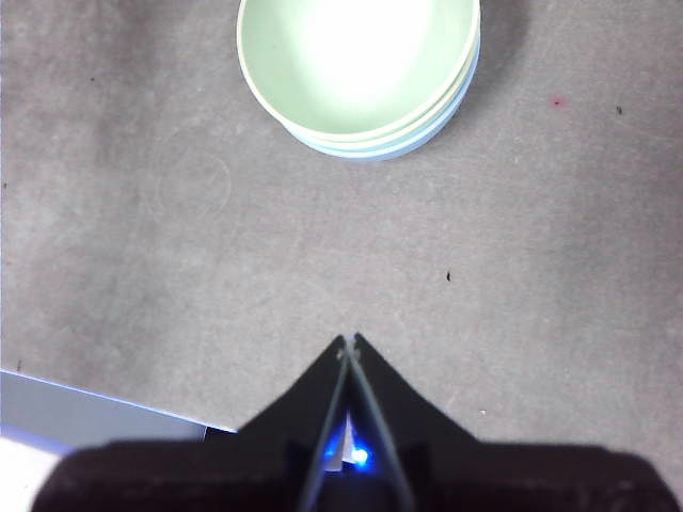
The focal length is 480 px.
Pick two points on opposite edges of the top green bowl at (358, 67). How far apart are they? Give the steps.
Physical size ≈ 12.2 cm
Edges: (242, 70), (460, 70)
Size in pixels = 460 - 242 = 218 px
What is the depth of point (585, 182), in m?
0.305
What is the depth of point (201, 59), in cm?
39.4
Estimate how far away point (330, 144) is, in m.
0.276
